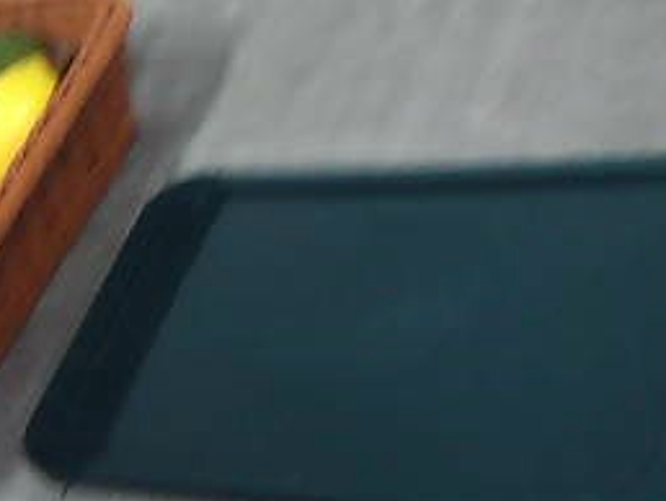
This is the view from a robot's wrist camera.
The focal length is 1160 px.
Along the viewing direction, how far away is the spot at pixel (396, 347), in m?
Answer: It's 0.436 meters away.
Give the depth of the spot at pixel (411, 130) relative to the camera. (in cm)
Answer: I'd estimate 51.9 centimeters.
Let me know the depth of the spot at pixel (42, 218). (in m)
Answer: 0.531 meters from the camera.
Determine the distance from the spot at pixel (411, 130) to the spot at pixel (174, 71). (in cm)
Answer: About 16.3 centimeters, straight-line.
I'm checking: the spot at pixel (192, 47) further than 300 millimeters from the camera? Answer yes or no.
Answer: Yes.
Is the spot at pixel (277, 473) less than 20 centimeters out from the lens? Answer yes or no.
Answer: No.
